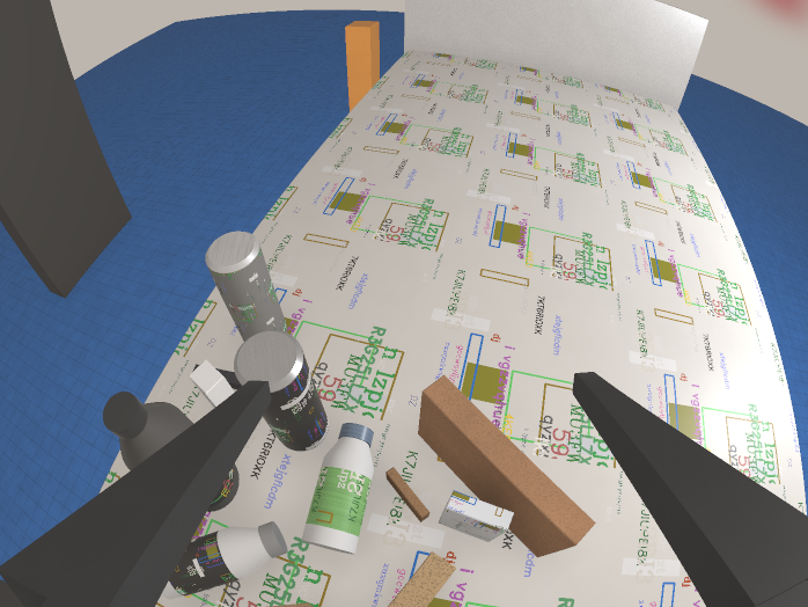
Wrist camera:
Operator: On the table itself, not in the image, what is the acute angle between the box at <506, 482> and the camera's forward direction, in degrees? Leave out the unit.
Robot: 40
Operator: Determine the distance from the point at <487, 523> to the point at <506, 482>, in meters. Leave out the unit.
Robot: 0.033
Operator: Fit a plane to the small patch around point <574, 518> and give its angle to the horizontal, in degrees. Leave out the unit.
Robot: 0
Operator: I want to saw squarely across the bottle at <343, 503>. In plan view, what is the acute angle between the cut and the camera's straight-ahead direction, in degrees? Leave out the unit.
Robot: 79
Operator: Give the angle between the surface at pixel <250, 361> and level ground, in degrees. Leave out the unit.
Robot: 0
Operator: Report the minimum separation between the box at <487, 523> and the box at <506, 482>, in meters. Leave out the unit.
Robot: 0.008
